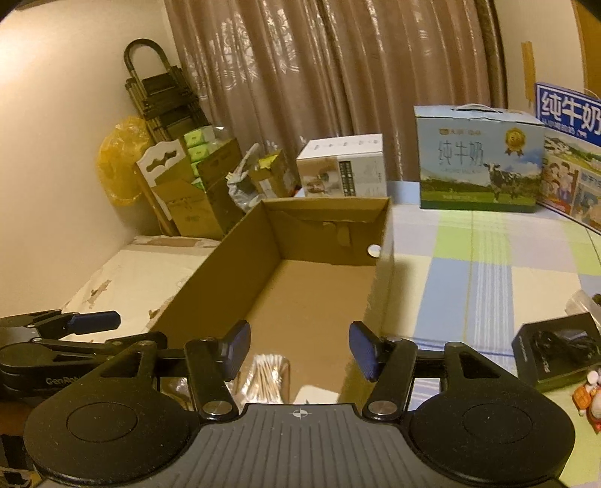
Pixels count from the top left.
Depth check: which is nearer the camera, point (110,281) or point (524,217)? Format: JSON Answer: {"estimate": "point (524,217)"}
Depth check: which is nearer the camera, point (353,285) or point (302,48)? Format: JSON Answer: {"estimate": "point (353,285)"}
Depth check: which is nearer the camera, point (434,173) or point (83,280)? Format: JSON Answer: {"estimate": "point (434,173)"}
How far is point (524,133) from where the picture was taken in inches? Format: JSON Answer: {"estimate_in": 14.2}
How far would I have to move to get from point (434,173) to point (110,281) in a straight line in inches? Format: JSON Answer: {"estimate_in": 57.6}
